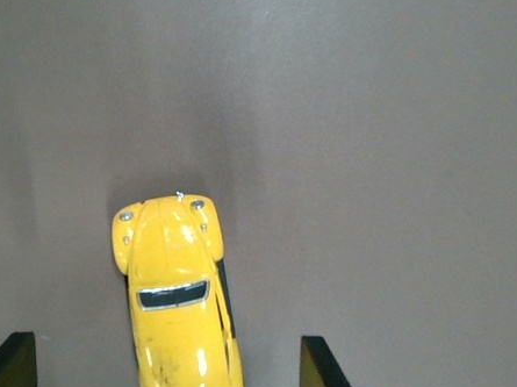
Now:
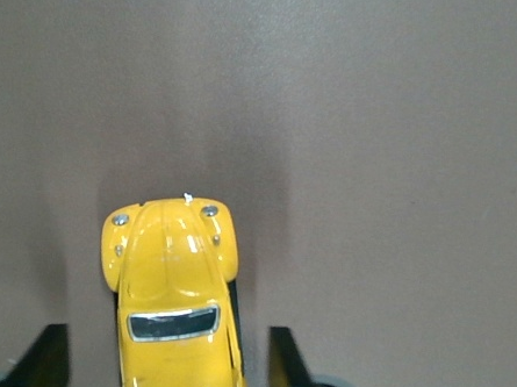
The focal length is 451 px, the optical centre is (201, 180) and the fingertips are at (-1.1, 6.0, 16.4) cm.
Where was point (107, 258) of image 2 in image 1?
[117, 248]
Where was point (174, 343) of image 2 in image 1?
[174, 310]
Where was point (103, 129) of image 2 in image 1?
[102, 137]
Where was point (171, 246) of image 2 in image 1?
[168, 235]
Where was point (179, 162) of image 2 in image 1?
[168, 163]
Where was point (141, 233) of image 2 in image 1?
[143, 225]
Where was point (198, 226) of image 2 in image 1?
[188, 217]
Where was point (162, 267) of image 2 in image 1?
[162, 252]
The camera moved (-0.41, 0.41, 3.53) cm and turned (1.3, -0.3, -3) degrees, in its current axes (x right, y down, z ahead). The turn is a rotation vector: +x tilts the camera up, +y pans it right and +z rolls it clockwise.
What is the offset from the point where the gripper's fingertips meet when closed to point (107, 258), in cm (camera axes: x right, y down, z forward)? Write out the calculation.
In image 1: (117, 248)
Lens distortion: small
Without the rotation = (117, 248) rotated by (-1.3, 0.3, 3) degrees = (115, 254)
Shift in x = 115 - 107 = 8 px, too small to triangulate
Depth by eye ≈ 15.0 cm
Right of the camera = (x - centre x) · depth / focal length = (107 - 201) · 15.0 / 451 = -3.1 cm
Down from the camera = (y - centre y) · depth / focal length = (258 - 180) · 15.0 / 451 = 2.6 cm
Offset = (right, down, depth) - fingertips = (-3.1, 2.6, 15.0) - (-1.1, 6.0, 16.4) = (-2.0, -3.4, -1.4) cm
Is that point where the fingertips would close? no
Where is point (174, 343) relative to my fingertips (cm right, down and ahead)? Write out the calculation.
In image 1: (174, 310)
Lens distortion: small
Without the rotation = (174, 310) rotated by (-1.3, 0.3, 3) degrees = (169, 320)
Shift in y = 320 - 343 = -23 px
Pixels from centre = 320 - 180 = 140 px
Depth = (focal length · move down - pixels from centre · move ahead) / shift = (451 · 0.41 - 140 · 3.53) / (-23) = (184.91 - 494.2) / (-23) = -309.29 / (-23) = 13.4 cm
Right of the camera = (x - centre x) · depth / focal length = (174 - 201) · 13.4 / 451 = -0.8 cm
Down from the camera = (y - centre y) · depth / focal length = (343 - 180) · 13.4 / 451 = 4.8 cm
Offset = (right, down, depth) - fingertips = (-0.8, 4.8, 13.4) - (-1.1, 6.0, 16.4) = (0.3, -1.2, -3.0) cm
Is that point where the fingertips would close? maybe
